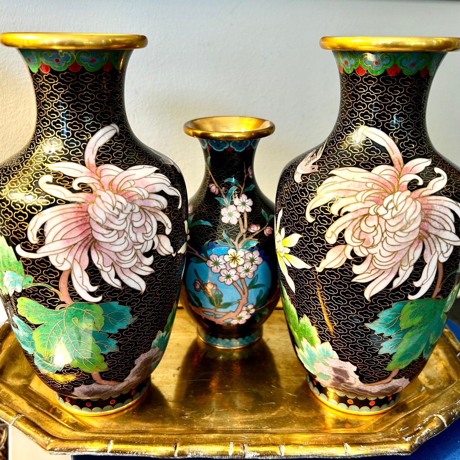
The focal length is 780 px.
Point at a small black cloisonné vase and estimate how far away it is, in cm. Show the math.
Location: (230, 236)
Edges: (228, 116), (230, 346)
Span in pixels = sqrt((230 - 228)**2 + (346 - 116)**2) = 230 px
Real span ~ 18.8 cm
Distance from the camera = focal length * real span / span in pixels = 780 * 18.8 / 230 = 63.8 cm
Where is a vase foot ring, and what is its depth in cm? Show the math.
Location: (104, 402)
Edges: (60, 405), (145, 393)
Span in pixels = sqrt((145 - 60)**2 + (405 - 393)**2) = 86 px
Real span ~ 6.6 cm
Distance from the camera = focal length * real span / span in pixels = 780 * 6.6 / 86 = 59.9 cm
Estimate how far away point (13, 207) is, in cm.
52.7
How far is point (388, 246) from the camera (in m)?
0.529
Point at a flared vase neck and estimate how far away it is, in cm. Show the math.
Location: (77, 89)
Edges: (35, 92), (123, 86)
Span in pixels = sqrt((123 - 35)**2 + (92 - 86)**2) = 88 px
Real span ~ 5.9 cm
Distance from the camera = focal length * real span / span in pixels = 780 * 5.9 / 88 = 52.3 cm
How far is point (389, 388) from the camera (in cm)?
59.2
